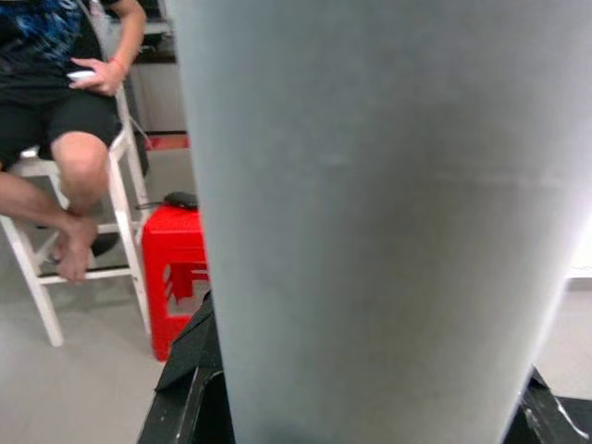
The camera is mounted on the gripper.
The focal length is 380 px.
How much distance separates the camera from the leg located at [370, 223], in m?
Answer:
0.05 m
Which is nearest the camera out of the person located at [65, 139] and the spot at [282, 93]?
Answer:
the spot at [282, 93]
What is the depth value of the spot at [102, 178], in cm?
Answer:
99 cm
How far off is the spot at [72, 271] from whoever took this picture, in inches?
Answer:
41 in
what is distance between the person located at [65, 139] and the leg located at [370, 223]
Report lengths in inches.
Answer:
44 in
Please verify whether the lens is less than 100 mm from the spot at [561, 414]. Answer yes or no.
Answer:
yes
